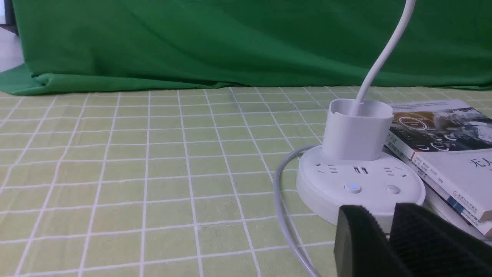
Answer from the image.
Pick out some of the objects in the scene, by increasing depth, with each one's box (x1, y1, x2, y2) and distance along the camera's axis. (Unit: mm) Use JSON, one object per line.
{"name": "book", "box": [390, 145, 492, 242], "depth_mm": 367}
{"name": "white desk lamp", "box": [274, 0, 425, 277], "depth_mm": 384}
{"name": "book", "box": [386, 99, 492, 222], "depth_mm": 442}
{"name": "green cloth", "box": [0, 0, 492, 95], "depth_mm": 569}

